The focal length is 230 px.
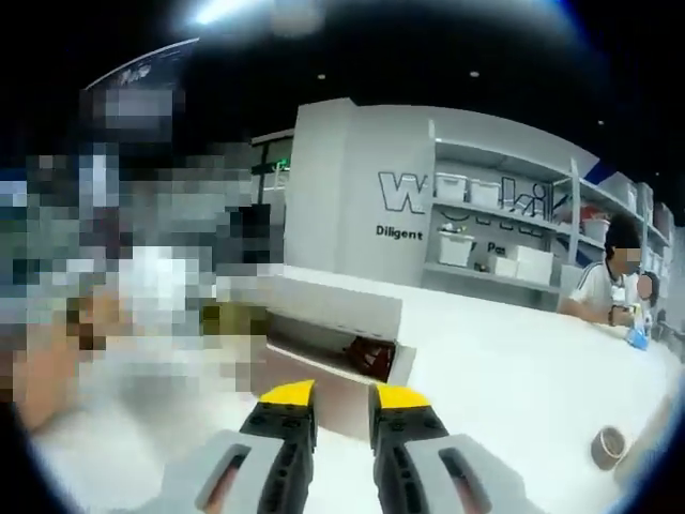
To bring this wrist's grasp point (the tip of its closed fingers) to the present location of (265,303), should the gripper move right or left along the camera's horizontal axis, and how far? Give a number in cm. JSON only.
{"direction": "left", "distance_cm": 11.0}

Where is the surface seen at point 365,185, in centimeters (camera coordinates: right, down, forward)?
(25.9, -108.1, 252.0)

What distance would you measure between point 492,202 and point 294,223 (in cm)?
218.8

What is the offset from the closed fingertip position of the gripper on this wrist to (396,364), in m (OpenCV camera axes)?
(0.039, 0.027, 0.072)

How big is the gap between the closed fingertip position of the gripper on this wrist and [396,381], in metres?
0.088

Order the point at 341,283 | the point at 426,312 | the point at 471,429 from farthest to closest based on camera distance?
the point at 341,283 > the point at 426,312 > the point at 471,429

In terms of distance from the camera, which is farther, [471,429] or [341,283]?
[341,283]

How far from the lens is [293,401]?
89mm

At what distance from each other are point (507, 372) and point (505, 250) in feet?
7.511

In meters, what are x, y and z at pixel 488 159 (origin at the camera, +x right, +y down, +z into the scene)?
(1.425, -1.164, 1.669)

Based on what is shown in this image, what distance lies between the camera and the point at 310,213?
258.3 cm

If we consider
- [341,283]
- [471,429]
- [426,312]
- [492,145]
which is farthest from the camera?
[492,145]

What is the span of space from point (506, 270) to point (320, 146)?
7.917ft

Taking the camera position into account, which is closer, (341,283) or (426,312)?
(426,312)

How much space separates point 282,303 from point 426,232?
5.829ft

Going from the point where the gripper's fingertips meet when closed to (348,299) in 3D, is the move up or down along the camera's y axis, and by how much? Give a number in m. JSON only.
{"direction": "up", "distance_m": 0.034}

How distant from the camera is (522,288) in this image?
201.9cm

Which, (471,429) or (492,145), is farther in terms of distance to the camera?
(492,145)

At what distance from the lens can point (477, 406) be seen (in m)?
0.250

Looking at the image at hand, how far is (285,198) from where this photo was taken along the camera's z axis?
262.9cm

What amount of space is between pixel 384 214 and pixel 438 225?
24.65 inches

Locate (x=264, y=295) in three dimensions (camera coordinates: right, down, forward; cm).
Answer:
(-9.8, 2.2, 27.1)

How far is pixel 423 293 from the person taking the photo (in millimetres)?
803

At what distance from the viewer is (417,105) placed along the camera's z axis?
6.855 ft

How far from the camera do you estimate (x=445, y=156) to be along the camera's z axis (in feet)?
6.344

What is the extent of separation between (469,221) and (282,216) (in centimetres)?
217.5

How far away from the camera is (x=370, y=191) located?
2516 mm
